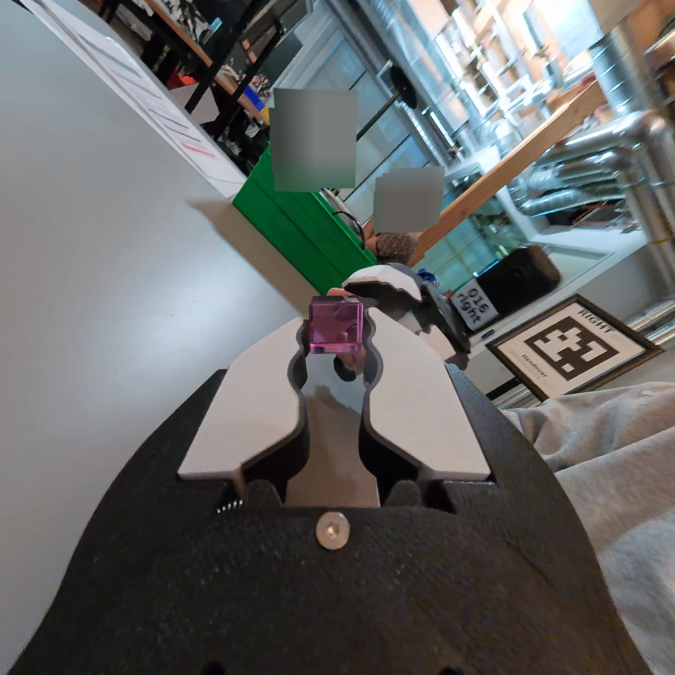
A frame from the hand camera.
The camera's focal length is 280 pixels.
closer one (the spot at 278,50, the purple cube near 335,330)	the purple cube near 335,330
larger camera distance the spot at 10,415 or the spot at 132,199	the spot at 132,199
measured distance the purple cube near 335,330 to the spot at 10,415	4.8 inches
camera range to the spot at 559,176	103.3 inches
